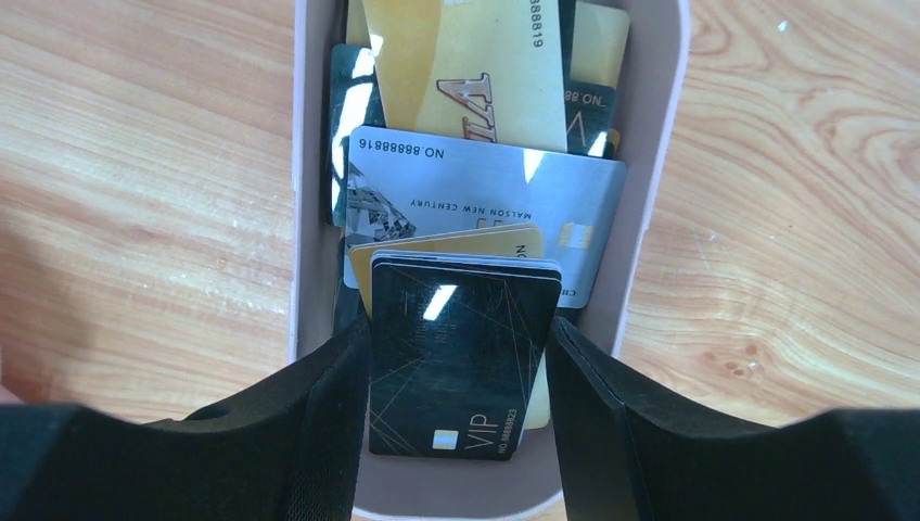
Report the 3D vector pointing from the gripper's fingertips to the black VIP card. Axes: x right, y down, z forward. Units: m. Answer: (-0.001, 0.007, -0.005)
